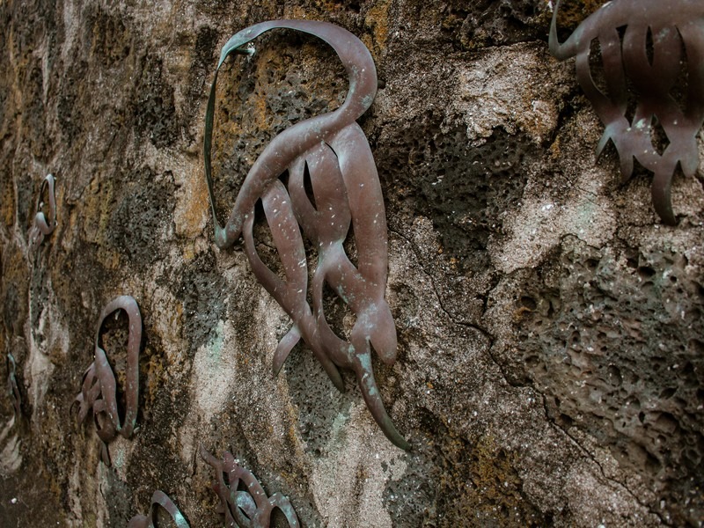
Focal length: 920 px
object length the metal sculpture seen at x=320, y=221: 48.0 centimeters
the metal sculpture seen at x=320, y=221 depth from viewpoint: 101.6 centimeters
